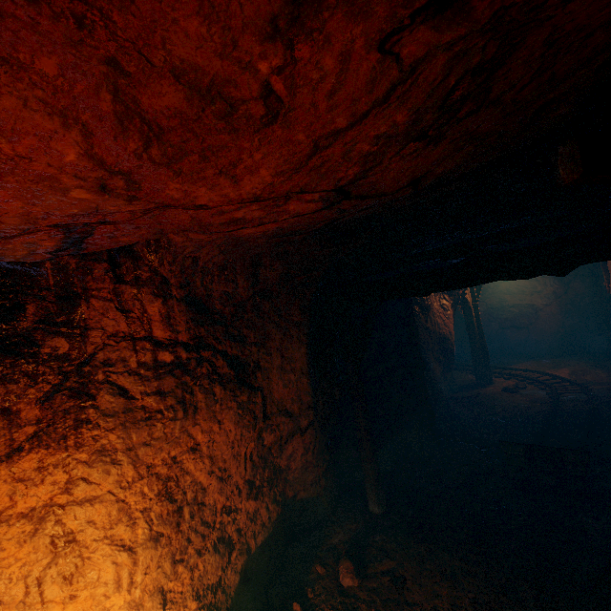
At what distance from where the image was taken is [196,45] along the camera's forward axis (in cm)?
86

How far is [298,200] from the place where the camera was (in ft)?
6.75

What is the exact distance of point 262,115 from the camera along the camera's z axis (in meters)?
1.19

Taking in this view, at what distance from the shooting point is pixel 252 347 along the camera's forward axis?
4367 mm

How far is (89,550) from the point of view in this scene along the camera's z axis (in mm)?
2719

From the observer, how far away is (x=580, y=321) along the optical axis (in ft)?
43.2

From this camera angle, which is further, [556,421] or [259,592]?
[556,421]

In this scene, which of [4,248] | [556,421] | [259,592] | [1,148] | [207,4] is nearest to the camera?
[207,4]

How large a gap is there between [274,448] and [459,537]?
117 inches

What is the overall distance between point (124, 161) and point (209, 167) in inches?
14.8

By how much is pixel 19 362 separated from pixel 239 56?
3258 mm

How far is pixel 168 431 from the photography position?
3.36 m

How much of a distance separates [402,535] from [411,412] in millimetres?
2836

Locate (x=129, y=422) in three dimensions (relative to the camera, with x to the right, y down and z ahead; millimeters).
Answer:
(-1774, 1178, 3076)

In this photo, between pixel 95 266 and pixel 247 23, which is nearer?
pixel 247 23

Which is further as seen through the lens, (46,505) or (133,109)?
(46,505)

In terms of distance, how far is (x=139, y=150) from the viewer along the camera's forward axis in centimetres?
134

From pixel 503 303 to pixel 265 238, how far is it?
1528 cm

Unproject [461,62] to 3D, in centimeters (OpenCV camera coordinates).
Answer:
(55, -86, 108)

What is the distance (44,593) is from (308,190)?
3.95 metres

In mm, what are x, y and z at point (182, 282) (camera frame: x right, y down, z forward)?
(-1325, -253, 3299)

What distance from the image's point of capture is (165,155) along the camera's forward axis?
1.41 meters

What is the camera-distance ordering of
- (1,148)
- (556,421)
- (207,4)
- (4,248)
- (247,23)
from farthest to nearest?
(556,421)
(4,248)
(1,148)
(247,23)
(207,4)
